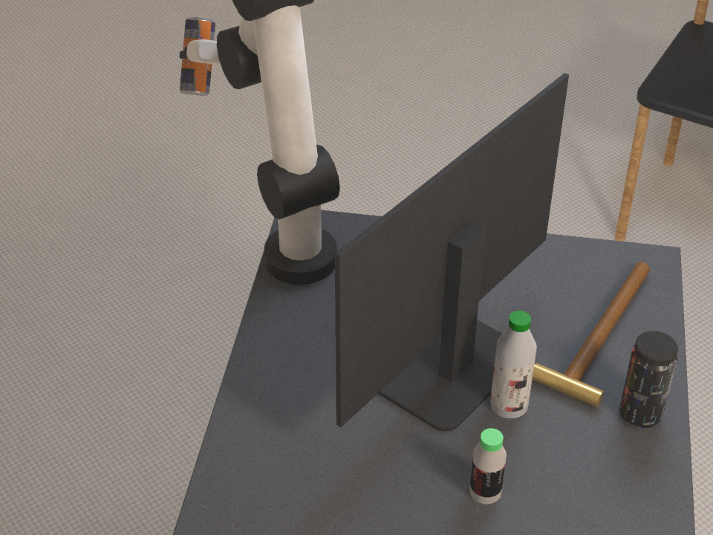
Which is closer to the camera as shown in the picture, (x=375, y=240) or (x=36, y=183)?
(x=375, y=240)

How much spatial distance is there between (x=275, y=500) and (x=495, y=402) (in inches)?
14.09

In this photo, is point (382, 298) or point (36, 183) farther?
point (36, 183)

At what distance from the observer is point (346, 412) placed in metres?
1.709

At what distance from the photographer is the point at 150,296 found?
123.66 inches

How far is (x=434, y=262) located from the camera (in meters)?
1.717

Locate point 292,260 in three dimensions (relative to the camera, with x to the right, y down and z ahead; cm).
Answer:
(-10.4, -1.2, 205.4)

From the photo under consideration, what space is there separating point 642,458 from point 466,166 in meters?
0.504

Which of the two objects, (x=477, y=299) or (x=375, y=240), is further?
(x=477, y=299)

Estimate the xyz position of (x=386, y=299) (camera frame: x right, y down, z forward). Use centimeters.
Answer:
(4.0, 4.2, 165.2)

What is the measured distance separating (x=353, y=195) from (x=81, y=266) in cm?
75.8

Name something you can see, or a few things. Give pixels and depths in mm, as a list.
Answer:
- bottle (513, 368): 1778 mm
- monitor (444, 272): 1758 mm

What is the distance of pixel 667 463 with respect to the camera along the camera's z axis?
178.9cm

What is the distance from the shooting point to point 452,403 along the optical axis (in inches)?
73.14

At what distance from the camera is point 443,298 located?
179.3cm

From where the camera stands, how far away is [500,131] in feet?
5.576

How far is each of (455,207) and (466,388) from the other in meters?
0.324

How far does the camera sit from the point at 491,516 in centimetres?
172.0
